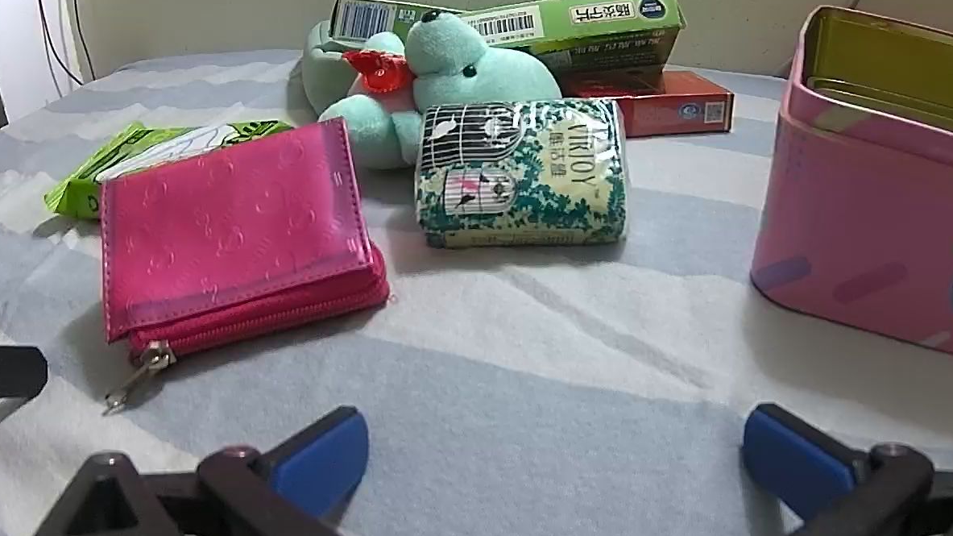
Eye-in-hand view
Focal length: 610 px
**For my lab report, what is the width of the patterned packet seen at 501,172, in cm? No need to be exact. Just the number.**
8

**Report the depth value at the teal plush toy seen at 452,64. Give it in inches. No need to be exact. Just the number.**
10

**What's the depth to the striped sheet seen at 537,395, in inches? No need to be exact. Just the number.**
6

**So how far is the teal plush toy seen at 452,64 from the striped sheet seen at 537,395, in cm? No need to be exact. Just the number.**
16

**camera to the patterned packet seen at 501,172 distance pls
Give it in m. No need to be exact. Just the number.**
0.22

